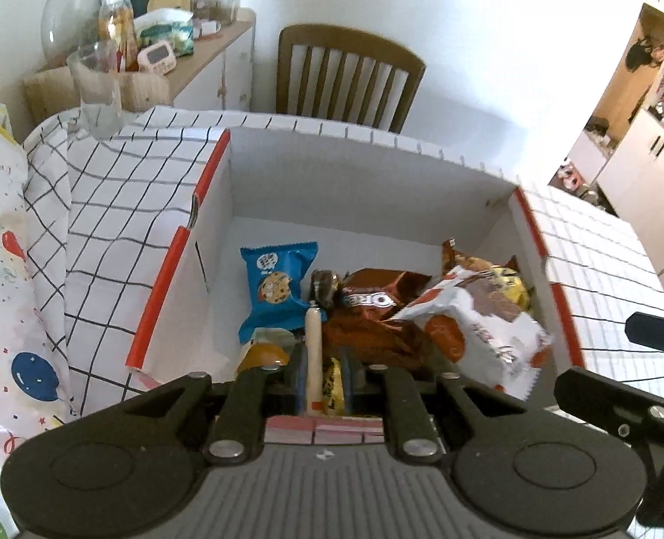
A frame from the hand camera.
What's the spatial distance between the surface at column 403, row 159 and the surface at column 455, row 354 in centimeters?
17.0
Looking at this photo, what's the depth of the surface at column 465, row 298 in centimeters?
18.1
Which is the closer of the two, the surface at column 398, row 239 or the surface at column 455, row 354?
surface at column 455, row 354
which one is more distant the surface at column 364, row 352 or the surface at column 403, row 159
surface at column 403, row 159
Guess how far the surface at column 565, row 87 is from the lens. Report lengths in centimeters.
83.2
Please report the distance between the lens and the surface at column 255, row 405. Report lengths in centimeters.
7.4
